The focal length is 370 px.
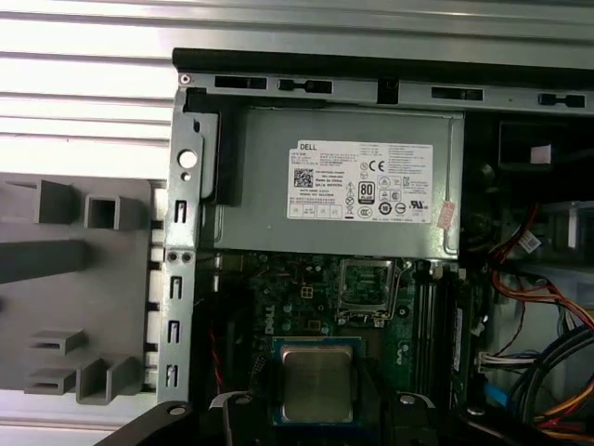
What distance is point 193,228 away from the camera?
0.183m

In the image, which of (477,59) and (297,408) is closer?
(297,408)

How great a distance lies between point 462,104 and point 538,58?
25.1 cm

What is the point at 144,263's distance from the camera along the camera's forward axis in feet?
1.154

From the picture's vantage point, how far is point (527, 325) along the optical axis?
0.346 m

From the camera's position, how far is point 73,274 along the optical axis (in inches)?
13.81

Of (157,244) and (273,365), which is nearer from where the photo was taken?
(273,365)

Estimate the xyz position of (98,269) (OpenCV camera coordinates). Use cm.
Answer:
(-19.1, 4.1, 35.1)

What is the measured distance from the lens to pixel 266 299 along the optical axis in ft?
1.114

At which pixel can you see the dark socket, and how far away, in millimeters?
(369, 288), 339 millimeters

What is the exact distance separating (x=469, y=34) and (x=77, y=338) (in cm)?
48.0

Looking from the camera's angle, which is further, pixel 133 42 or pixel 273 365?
pixel 133 42

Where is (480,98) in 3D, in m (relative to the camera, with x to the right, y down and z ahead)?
(0.095, -0.066, 0.189)

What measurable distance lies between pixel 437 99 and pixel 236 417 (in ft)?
0.567

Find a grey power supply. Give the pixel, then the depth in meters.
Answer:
[344,180], 0.198 meters

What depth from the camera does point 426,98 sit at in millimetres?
189

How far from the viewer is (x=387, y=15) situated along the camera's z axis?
359mm

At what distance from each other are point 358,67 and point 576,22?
12.75 inches

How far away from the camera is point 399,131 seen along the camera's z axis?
0.647 ft
